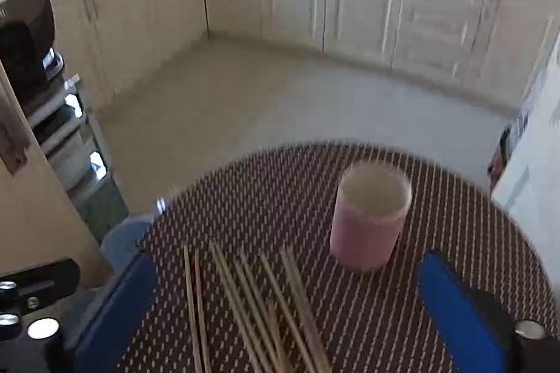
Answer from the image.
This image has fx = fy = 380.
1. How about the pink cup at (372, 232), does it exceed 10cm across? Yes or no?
no
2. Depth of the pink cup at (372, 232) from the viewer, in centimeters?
35.9
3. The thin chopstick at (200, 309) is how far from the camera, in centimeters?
39.7
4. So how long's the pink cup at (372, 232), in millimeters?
125
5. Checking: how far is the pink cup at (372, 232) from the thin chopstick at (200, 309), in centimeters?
21.3
